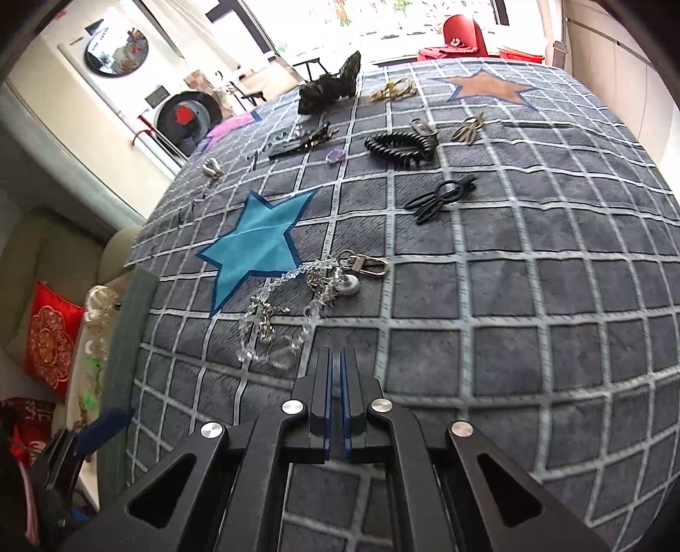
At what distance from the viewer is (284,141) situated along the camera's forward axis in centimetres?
28.6

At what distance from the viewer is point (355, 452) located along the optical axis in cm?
6.6

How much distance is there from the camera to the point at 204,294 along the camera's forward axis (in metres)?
0.205

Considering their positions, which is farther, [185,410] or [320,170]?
[320,170]

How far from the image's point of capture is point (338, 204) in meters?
0.191

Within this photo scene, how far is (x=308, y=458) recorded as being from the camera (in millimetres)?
67

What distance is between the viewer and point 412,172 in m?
0.177

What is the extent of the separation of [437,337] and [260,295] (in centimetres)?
11.9

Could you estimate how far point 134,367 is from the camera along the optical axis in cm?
20.6

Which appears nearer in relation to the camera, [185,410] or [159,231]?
[185,410]

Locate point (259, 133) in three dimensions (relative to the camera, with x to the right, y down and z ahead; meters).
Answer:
(-0.112, -0.242, 0.339)

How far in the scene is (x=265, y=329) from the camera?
0.533 feet

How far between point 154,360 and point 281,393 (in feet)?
0.494

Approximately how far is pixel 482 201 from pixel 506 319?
3.19 inches

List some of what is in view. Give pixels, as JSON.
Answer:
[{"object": "crystal bead chain", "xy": [266, 328]}]

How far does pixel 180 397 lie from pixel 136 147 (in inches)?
50.04

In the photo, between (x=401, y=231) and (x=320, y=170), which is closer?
(x=401, y=231)

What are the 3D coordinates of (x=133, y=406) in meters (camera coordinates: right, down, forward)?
(-0.199, 0.116, 0.185)
